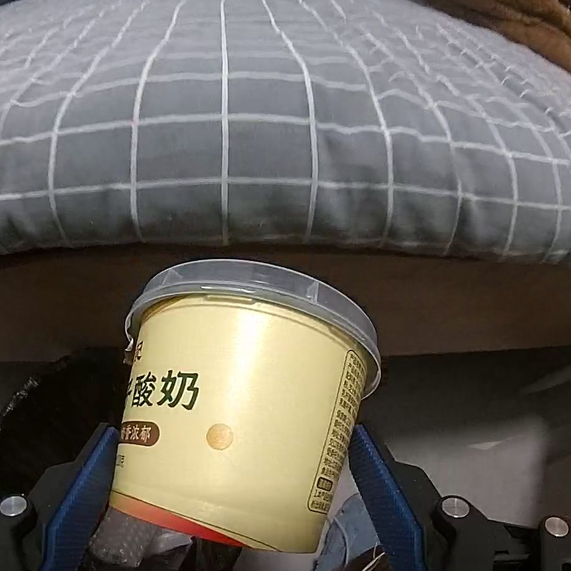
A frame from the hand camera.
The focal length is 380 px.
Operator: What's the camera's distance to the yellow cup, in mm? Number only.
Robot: 90
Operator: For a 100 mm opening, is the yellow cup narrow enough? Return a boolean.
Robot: True
